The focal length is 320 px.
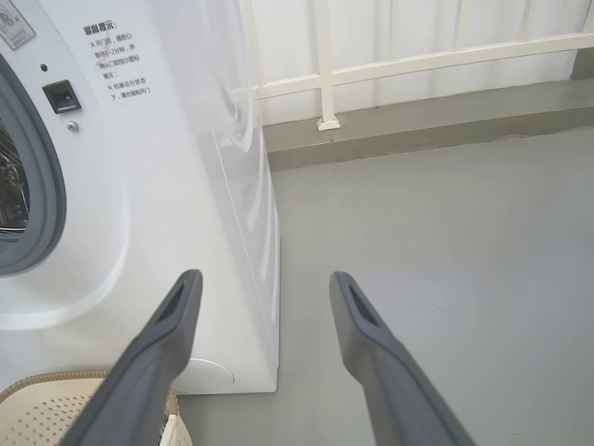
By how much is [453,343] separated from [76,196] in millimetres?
534

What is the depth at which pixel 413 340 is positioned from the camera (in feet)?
1.696

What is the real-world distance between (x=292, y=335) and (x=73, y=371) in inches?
13.05

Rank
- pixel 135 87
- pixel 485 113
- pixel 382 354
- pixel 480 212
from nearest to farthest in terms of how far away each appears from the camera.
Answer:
pixel 382 354
pixel 135 87
pixel 480 212
pixel 485 113

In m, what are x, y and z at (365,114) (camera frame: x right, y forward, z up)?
(0.212, 1.029, 0.334)

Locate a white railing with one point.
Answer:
(426, 60)

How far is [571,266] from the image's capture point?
0.582 meters

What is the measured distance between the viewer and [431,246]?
2.200ft

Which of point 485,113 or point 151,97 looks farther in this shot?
point 485,113

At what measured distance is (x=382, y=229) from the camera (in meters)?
0.730

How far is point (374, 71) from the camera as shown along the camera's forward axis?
2.936ft

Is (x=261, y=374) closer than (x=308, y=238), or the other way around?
(x=261, y=374)

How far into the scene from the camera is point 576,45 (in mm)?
878

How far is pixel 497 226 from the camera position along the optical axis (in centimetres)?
68.5

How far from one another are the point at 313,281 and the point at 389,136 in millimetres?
512

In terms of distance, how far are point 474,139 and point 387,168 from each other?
0.249m

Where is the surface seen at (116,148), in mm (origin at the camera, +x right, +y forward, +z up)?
(-134, 226, 56)

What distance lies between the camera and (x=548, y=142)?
891 mm
